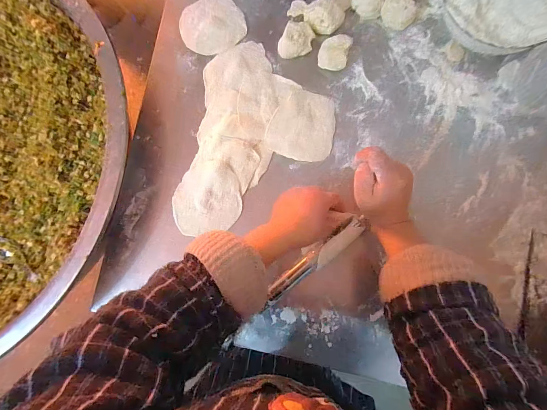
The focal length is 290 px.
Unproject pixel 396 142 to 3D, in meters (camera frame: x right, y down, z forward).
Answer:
(0.190, -0.097, 0.452)

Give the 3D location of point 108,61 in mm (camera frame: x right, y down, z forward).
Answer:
(-246, -213, 435)

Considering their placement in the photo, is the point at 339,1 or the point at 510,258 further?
the point at 339,1

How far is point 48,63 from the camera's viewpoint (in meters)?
0.491

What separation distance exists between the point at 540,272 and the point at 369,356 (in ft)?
0.865

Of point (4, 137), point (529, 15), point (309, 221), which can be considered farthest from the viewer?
point (4, 137)

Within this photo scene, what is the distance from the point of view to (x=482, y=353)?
0.791 feet

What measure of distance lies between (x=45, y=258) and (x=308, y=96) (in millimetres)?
558

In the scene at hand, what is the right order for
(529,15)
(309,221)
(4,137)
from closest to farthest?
1. (309,221)
2. (529,15)
3. (4,137)

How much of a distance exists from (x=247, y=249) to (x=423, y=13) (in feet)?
1.567

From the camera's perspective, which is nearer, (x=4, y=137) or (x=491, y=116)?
(x=491, y=116)

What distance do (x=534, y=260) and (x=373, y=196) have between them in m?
0.266

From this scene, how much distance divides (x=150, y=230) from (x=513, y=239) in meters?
0.547

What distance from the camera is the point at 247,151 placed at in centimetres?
46.0

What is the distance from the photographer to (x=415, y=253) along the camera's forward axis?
31.7 cm

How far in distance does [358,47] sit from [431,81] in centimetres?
12.7

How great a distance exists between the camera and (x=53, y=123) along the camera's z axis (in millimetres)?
498

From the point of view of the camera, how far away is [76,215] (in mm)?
517

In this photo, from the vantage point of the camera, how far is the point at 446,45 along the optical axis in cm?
46.2

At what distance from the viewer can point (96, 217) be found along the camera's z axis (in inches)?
16.28

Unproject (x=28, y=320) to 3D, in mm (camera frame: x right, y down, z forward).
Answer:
(-348, 165, 415)

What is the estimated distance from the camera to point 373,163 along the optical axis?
35.2 cm
